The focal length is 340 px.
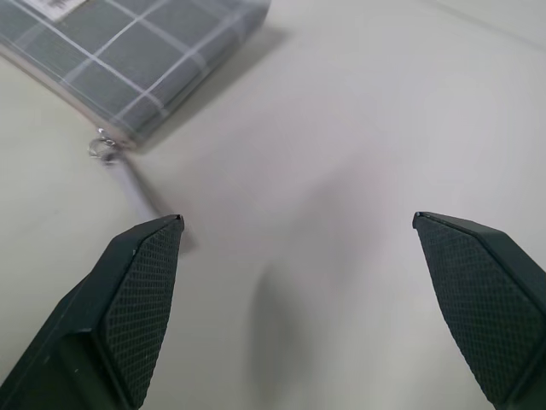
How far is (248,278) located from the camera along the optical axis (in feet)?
0.454

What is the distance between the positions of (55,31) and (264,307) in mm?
177

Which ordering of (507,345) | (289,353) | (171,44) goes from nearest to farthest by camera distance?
(507,345)
(289,353)
(171,44)

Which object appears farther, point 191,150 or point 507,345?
point 191,150

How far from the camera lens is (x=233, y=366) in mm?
124

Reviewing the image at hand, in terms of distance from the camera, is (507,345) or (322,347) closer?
(507,345)

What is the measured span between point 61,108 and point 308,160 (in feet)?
0.421

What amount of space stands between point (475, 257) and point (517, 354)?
2.0cm

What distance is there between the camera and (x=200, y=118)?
0.172 m

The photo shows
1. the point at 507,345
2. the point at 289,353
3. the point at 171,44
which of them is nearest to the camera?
the point at 507,345

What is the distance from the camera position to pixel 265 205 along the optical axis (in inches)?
6.05

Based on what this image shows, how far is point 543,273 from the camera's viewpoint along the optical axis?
0.205 ft

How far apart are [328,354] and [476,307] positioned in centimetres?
6.8

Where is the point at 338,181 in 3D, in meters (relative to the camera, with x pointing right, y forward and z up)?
(0.033, 0.161, 0.011)

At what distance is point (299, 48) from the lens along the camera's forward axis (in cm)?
20.7

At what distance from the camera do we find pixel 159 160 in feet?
0.516

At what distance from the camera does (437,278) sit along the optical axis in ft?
0.293

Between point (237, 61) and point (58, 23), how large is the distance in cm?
9.6

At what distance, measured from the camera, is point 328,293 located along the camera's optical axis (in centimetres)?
13.6

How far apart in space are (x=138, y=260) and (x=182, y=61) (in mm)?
136

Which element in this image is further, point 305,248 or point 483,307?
point 305,248

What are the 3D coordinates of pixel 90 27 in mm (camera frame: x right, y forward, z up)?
(-94, 176, 94)

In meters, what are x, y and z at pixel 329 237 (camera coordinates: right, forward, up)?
(0.027, 0.147, -0.014)
